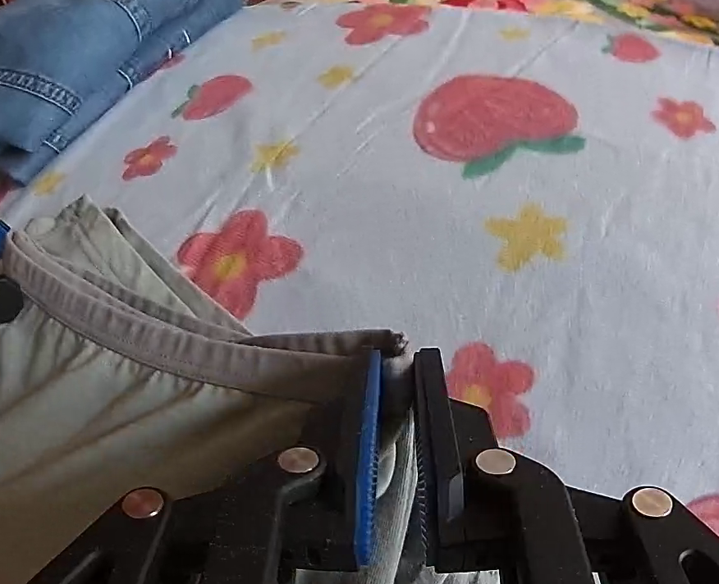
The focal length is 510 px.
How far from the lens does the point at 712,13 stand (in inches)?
35.28

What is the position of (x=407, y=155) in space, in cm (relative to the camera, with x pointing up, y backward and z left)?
(6.1, -23.3, -2.1)

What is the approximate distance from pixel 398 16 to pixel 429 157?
0.16 meters

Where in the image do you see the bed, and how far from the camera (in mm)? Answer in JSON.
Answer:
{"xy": [566, 184], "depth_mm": 204}

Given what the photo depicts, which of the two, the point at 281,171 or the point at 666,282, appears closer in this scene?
the point at 666,282

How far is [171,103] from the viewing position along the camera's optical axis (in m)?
0.31

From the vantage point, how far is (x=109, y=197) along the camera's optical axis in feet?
0.86

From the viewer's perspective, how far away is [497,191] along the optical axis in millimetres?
209

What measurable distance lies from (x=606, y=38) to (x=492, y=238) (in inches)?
7.22

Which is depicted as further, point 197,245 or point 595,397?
point 197,245

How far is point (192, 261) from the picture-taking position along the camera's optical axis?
0.22 metres

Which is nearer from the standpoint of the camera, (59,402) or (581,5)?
(59,402)

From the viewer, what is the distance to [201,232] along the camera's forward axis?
0.750 ft

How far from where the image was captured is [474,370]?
16.4 centimetres

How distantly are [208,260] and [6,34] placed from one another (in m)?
0.24

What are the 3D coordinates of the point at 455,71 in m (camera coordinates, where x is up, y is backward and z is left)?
(0.120, -0.271, -0.052)

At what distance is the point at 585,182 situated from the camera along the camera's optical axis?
0.666ft

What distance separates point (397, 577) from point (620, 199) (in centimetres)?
16.1
